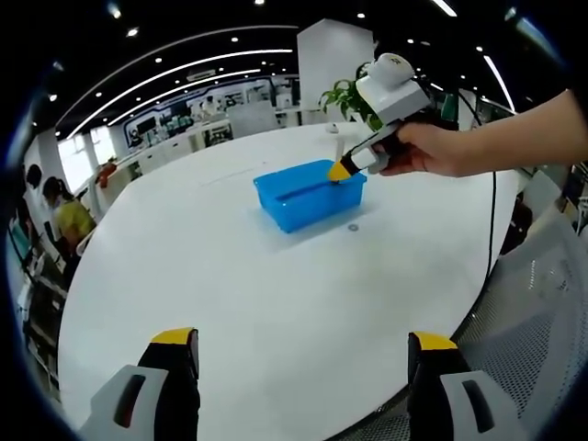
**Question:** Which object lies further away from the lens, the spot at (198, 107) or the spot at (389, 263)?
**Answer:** The spot at (198, 107).

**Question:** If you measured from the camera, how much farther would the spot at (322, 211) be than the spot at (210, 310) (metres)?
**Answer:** 0.103 meters.

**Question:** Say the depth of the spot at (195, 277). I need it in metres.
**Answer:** 0.237 meters.

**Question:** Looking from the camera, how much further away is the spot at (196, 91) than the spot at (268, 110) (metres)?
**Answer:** 2.029 meters.

